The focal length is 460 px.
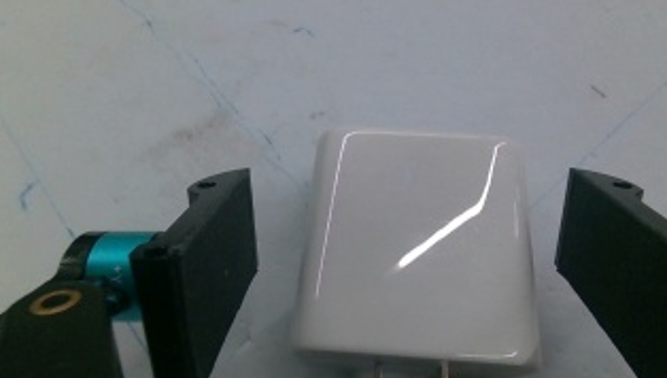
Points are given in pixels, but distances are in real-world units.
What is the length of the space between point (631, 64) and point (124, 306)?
0.152 metres

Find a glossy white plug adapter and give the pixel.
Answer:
(417, 249)

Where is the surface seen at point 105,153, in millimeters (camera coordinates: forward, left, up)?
(135, 64, 10)

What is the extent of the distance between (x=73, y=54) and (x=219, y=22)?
4.7 centimetres

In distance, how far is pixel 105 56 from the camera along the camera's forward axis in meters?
0.152

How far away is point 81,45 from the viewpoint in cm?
15.5

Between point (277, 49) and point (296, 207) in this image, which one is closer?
point (296, 207)

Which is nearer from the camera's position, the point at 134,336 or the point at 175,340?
the point at 175,340

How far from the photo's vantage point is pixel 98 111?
5.60 inches

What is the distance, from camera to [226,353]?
0.107m

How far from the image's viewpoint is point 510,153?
87 millimetres

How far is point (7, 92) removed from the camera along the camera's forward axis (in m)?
0.148

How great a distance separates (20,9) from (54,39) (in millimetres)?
21

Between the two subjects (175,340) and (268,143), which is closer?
(175,340)

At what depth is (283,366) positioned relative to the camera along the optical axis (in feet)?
0.346

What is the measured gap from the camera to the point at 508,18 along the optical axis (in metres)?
0.149

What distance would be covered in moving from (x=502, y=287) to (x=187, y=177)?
0.292 ft

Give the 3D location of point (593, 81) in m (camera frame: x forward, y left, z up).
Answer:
(0.135, -0.080, 0.033)
